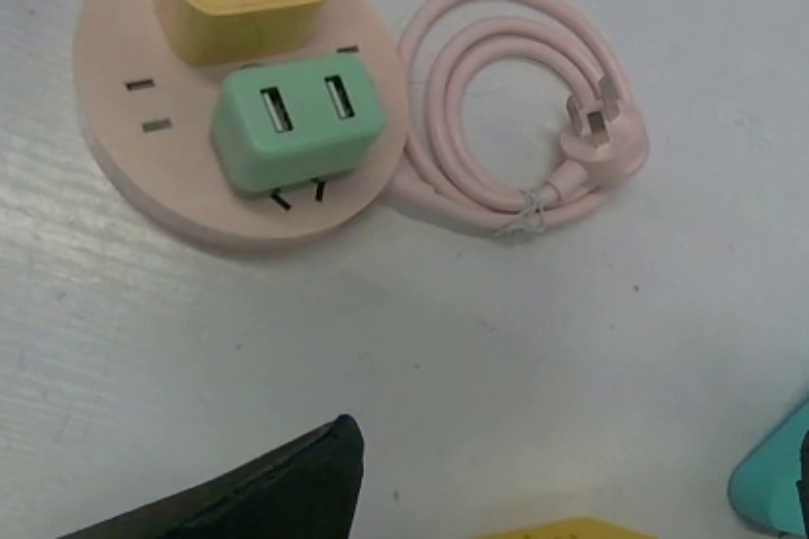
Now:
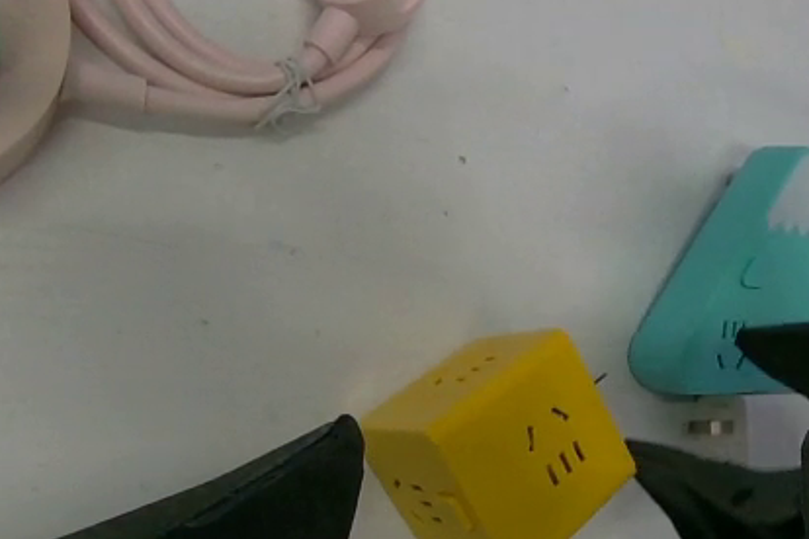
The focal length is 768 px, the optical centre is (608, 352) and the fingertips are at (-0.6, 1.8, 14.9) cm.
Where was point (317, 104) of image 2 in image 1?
[542, 226]
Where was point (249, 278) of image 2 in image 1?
[455, 341]
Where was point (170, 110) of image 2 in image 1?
[443, 212]
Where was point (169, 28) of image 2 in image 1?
[457, 154]
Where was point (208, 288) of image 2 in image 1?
[425, 342]
